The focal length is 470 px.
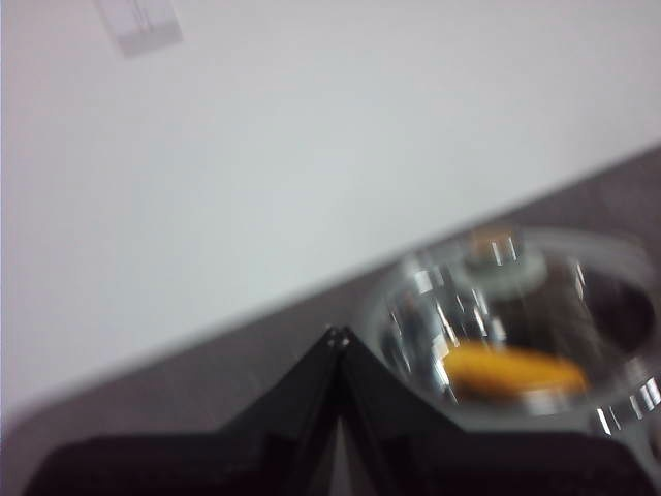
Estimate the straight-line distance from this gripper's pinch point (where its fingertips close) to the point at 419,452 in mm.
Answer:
79

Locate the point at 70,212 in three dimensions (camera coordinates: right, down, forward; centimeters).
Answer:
(-38.1, -5.2, 67.1)

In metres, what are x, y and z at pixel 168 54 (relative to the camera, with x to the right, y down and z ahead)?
(-0.232, -0.266, 0.644)

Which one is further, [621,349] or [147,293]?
[147,293]

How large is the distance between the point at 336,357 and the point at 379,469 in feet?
0.124

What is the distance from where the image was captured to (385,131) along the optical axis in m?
0.783

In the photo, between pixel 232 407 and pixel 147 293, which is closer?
pixel 232 407

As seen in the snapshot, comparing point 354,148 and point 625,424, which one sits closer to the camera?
point 625,424

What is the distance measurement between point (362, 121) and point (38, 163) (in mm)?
471

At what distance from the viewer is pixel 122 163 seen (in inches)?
26.44

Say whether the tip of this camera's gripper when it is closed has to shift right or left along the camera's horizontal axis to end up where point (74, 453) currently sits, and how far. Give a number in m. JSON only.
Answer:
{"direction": "left", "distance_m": 0.031}

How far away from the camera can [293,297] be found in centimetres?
81.4

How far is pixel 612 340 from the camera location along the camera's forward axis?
0.413 m

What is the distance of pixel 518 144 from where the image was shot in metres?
0.878

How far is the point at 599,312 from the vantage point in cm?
42.3

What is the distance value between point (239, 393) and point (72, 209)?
0.354 meters

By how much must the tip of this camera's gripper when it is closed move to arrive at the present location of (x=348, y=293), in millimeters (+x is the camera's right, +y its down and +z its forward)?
(17, 47, 634)

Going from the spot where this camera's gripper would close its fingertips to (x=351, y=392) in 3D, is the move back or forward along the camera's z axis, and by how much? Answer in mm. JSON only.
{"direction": "back", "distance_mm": 37}

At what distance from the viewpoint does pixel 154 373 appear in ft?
2.351

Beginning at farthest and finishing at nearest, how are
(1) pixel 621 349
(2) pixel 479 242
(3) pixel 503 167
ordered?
(3) pixel 503 167 > (1) pixel 621 349 > (2) pixel 479 242

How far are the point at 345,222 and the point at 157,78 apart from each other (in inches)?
14.32

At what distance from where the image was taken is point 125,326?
0.754 metres

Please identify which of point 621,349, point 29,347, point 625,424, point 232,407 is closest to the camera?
point 625,424

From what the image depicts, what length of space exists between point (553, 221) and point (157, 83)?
25.68 inches

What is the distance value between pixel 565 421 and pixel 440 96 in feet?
2.071

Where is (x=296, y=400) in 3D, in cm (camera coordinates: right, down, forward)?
(-0.8, 2.9, 9.0)

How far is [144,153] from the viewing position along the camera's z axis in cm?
67.7
